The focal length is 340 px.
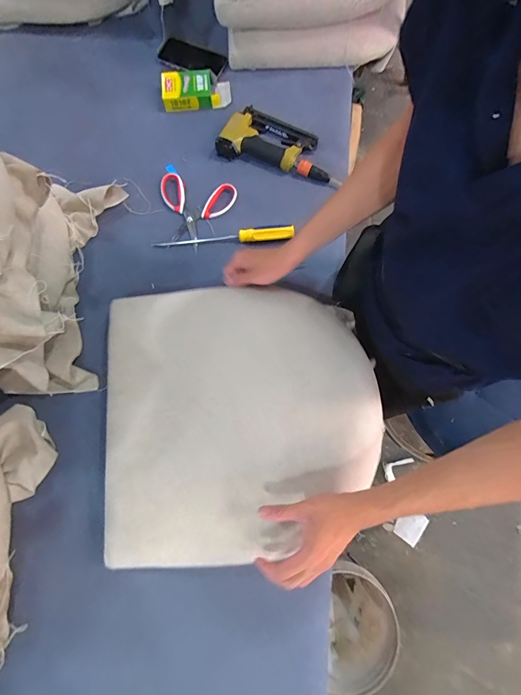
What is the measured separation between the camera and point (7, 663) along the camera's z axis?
0.520 metres

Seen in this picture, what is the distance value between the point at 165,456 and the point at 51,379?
0.292 meters

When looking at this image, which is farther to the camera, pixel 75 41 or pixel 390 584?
pixel 390 584

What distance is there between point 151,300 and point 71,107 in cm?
55.0

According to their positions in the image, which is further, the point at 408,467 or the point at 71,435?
the point at 408,467

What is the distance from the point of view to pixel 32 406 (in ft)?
2.044

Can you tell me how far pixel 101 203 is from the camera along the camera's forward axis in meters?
0.710

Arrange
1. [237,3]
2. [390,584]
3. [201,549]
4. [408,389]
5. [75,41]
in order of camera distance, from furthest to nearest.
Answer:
[390,584] → [75,41] → [237,3] → [408,389] → [201,549]

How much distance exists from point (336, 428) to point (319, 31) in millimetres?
860

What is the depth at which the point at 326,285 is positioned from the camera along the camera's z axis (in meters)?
0.684

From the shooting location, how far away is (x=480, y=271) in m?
0.265

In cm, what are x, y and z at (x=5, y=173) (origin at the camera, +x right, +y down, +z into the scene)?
(-42.3, -28.8, 55.6)

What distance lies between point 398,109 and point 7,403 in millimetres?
1990

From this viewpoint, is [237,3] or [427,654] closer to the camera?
[237,3]

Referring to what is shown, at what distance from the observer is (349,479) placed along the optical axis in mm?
503

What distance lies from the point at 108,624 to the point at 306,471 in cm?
40.3

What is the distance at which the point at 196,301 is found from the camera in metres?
0.610

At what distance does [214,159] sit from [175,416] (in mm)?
578

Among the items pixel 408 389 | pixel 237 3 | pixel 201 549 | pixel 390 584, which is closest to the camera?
pixel 201 549

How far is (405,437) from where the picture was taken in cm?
132.8

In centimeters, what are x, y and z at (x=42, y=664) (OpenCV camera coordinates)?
(-33.9, 49.2, 52.1)

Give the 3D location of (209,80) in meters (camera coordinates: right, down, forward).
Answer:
(-0.117, -0.612, 0.771)

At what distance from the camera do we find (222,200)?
0.719 m
